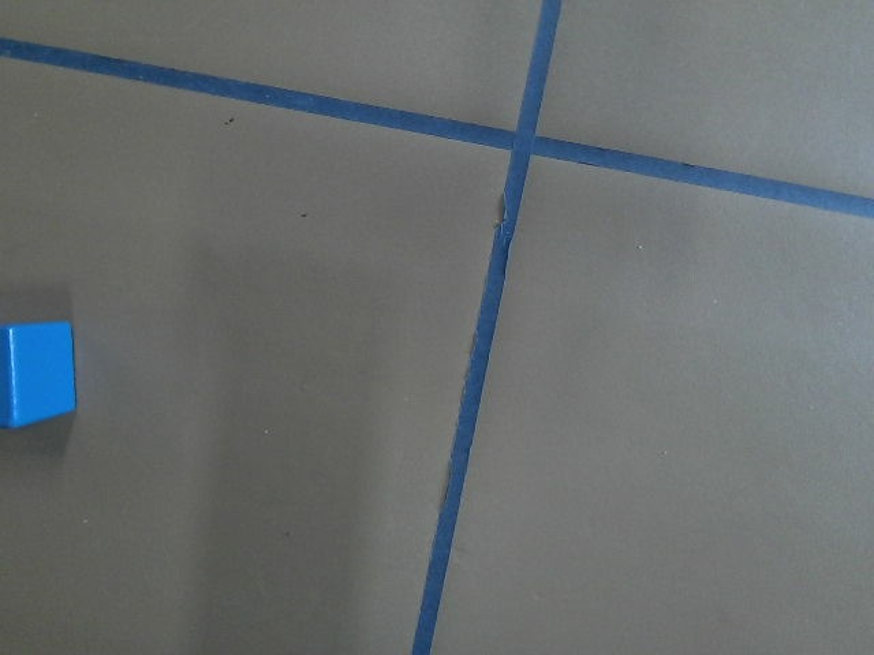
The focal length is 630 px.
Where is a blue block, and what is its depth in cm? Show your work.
Location: (37, 381)
Edges: (38, 324), (38, 420)
Span in pixels = 420 - 324 = 96 px
Physical span: about 4.9 cm
Depth = focal length * physical span / span in pixels = 630 * 4.9 / 96 = 32.2 cm
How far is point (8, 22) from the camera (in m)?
0.345
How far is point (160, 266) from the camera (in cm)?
34.8
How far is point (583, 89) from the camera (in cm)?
33.6
